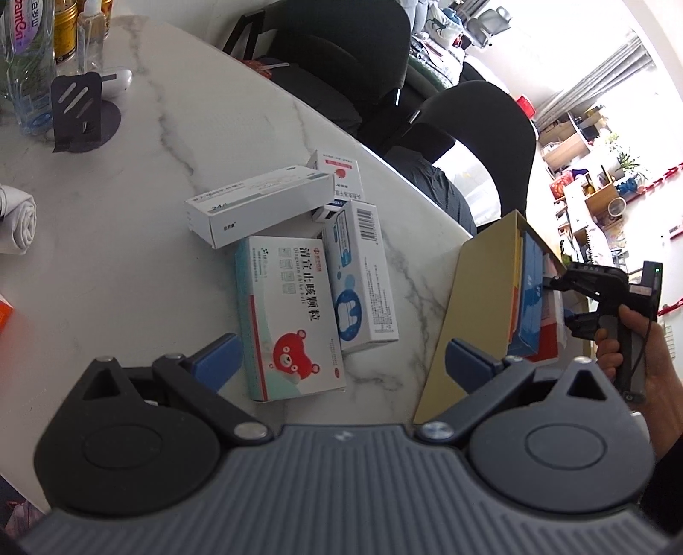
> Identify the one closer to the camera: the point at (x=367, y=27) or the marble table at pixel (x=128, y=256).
the marble table at pixel (x=128, y=256)
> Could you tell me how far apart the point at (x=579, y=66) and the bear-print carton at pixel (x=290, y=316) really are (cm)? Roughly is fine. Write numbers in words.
four hundred eighty-nine centimetres
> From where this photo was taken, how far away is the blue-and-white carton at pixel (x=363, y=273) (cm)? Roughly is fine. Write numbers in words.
twenty-six centimetres
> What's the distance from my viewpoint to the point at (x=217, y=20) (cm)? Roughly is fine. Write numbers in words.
fifty-eight centimetres
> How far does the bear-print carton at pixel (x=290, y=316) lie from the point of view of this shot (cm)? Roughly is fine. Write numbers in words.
twenty-six centimetres
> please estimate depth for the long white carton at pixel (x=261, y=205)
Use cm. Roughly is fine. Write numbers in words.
twenty-six centimetres
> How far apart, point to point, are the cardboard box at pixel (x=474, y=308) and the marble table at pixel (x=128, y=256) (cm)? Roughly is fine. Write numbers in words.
thirty-seven centimetres
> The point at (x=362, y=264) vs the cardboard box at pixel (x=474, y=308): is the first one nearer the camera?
yes
